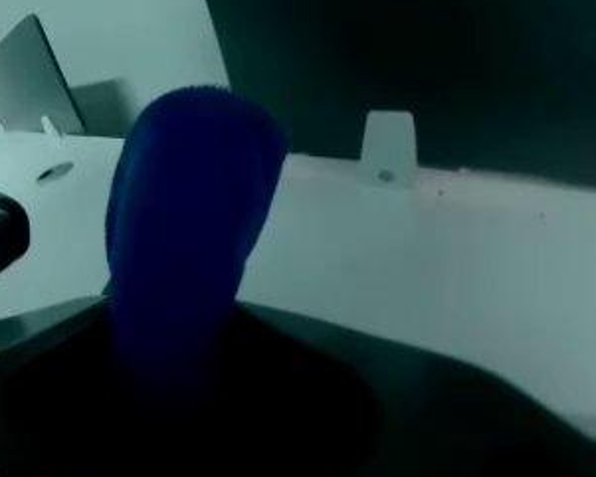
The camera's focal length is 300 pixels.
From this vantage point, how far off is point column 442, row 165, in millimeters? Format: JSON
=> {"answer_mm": 229}
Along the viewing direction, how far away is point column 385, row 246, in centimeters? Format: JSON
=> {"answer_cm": 21.1}
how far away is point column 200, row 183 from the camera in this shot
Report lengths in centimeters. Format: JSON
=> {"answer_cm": 8.0}
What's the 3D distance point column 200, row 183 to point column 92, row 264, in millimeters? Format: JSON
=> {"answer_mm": 205}
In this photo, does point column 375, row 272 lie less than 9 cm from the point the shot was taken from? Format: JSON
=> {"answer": false}
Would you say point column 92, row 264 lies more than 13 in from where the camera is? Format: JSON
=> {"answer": false}
